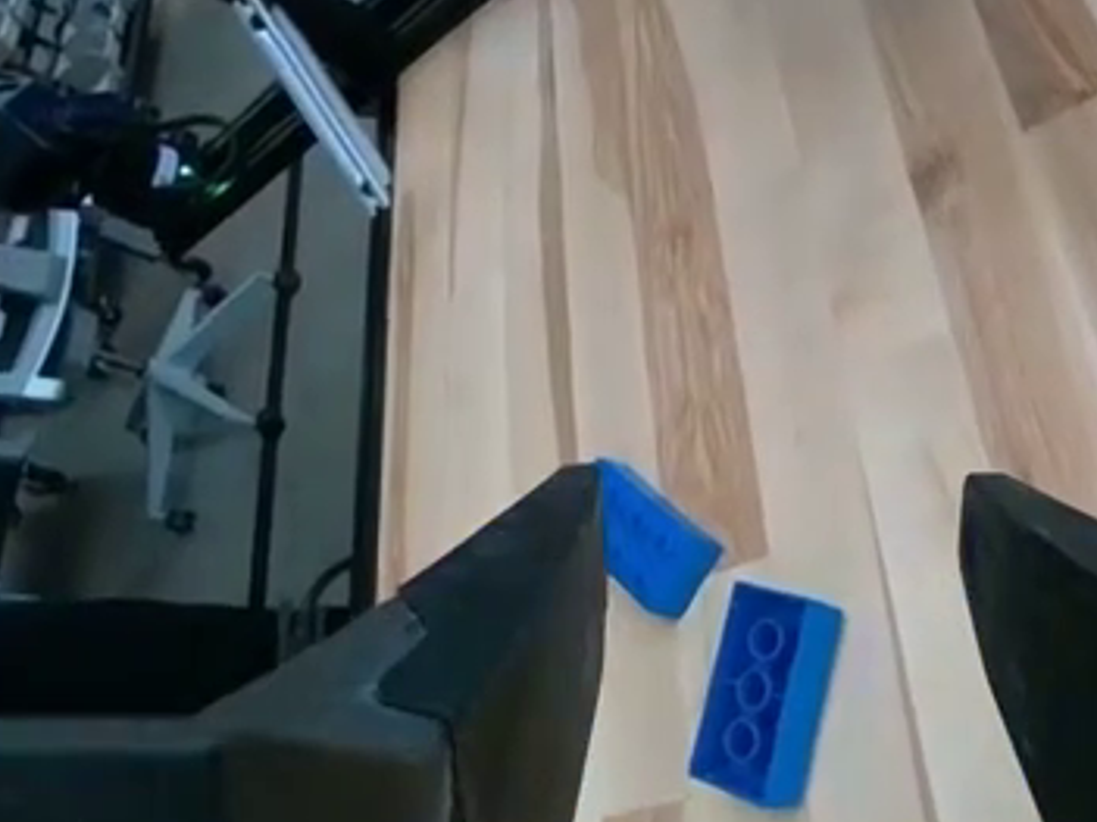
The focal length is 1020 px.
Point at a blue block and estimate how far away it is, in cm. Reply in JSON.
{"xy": [779, 642], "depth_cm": 32.4}
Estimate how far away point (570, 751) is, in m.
0.09
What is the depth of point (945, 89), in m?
0.39
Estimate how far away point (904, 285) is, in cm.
36.6
